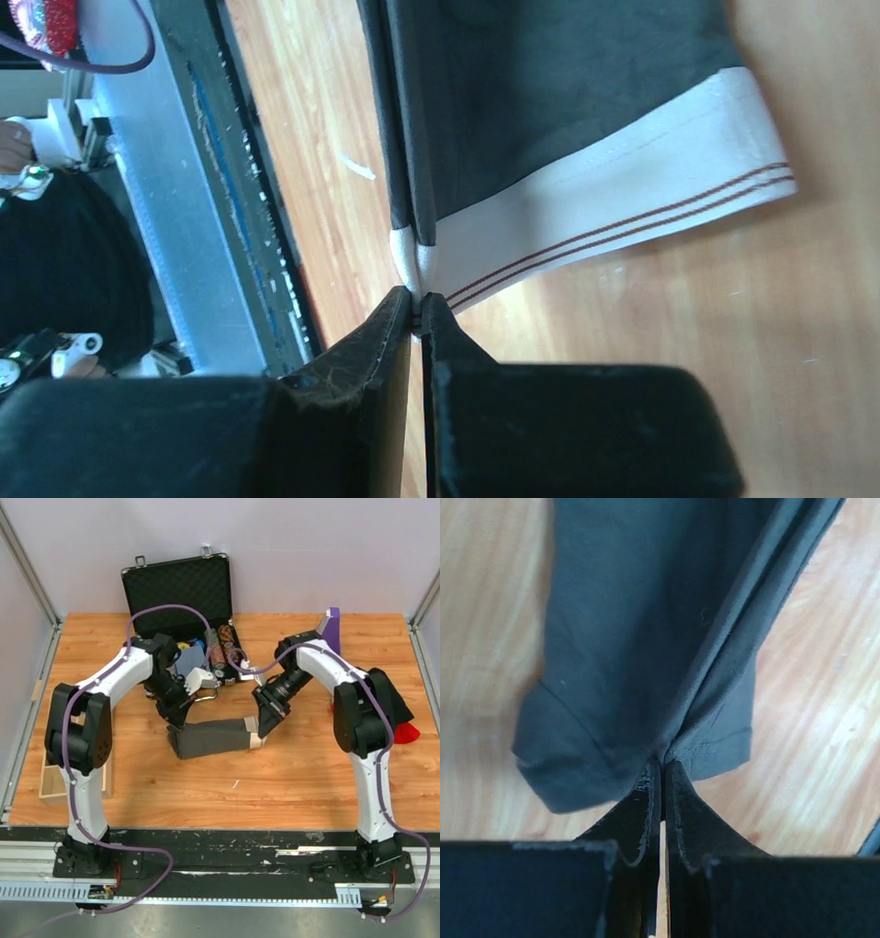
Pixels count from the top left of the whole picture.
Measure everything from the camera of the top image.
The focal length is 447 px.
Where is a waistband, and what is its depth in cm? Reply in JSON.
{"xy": [623, 207], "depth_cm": 14.7}
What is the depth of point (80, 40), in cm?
71.4
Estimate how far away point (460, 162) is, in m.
0.175
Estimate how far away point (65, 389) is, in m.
0.034
